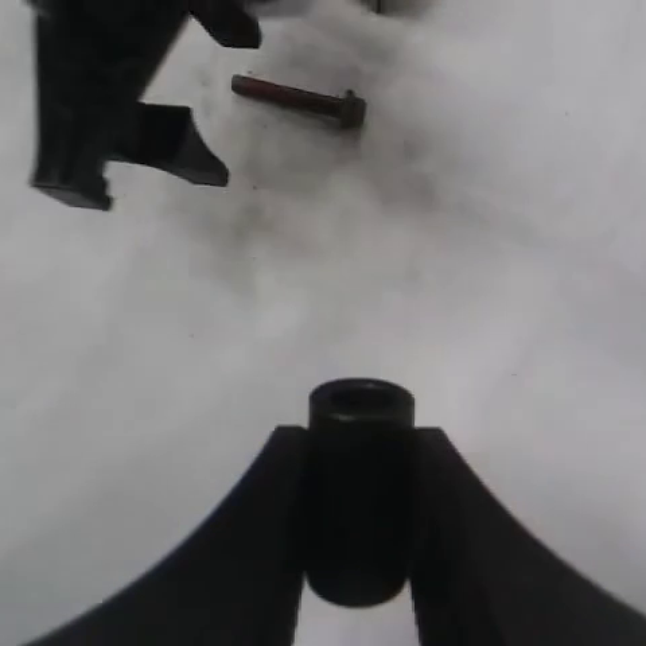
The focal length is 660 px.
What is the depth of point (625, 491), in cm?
30.3
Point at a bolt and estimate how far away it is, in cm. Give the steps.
Position in the image: (347, 108)
Opposite edges: (235, 93), (364, 112)
Apparent size = sqrt((364 - 235)**2 + (112 - 93)**2) = 130 px
Real size ~ 7.2 cm
Distance = focal length * real size / apparent size = 660 * 7.2 / 130 = 36.6 cm
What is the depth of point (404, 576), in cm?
11.0
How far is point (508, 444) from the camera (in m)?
0.31
